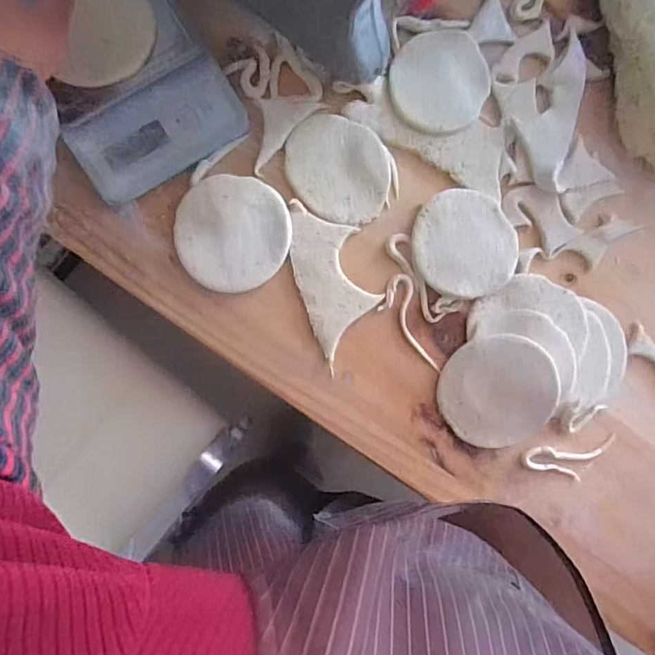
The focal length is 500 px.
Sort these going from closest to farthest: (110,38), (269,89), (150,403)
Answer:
(110,38) → (269,89) → (150,403)

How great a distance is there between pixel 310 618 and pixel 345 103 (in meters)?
0.46

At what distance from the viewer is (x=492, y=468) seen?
0.50 metres

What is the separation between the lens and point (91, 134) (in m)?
0.46

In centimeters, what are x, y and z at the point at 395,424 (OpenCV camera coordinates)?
(6.7, 9.5, 49.5)

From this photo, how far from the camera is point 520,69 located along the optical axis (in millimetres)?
523

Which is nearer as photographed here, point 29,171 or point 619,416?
point 29,171

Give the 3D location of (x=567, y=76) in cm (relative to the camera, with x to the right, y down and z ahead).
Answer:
(24.9, -26.1, 52.1)

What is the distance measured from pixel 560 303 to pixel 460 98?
230 mm

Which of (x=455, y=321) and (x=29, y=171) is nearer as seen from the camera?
(x=29, y=171)

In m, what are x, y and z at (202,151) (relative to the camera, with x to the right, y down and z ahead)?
(-0.123, -0.173, 0.486)

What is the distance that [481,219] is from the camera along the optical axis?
0.50 metres

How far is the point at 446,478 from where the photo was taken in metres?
0.49

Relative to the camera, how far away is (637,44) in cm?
48.9

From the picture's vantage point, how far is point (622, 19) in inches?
19.56

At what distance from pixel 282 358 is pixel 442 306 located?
16.7cm

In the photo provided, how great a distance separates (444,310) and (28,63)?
0.40 meters

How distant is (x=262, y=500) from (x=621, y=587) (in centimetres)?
36.4

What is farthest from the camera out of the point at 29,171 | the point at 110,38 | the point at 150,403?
the point at 150,403

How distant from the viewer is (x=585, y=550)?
1.655 ft

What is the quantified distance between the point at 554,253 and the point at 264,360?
31.3 cm

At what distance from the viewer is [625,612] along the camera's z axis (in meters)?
0.50

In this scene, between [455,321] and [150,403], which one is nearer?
[455,321]
